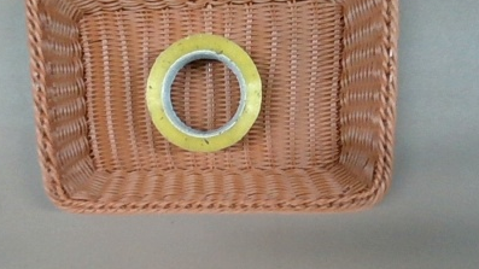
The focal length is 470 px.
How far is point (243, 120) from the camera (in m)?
0.461
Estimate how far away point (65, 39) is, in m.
0.486
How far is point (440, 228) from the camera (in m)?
0.509
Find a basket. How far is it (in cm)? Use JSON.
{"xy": [309, 7], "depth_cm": 47.4}
